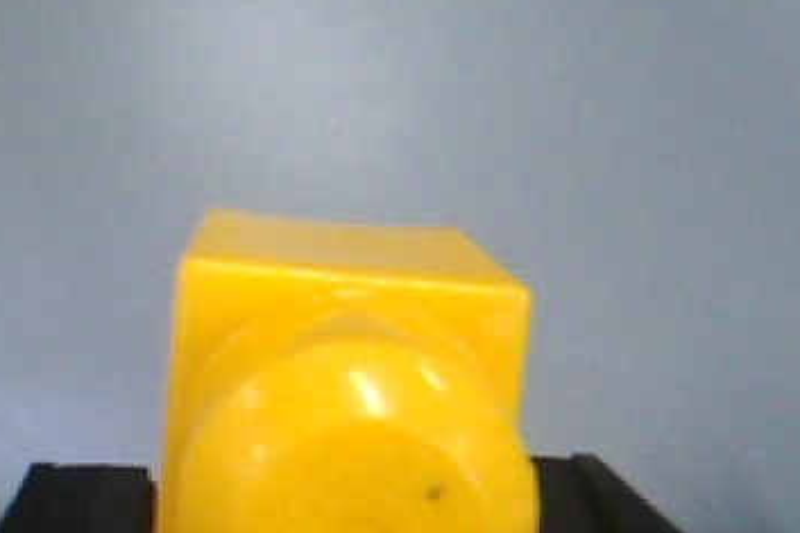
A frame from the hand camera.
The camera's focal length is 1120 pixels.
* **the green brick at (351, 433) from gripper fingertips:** Not in the image
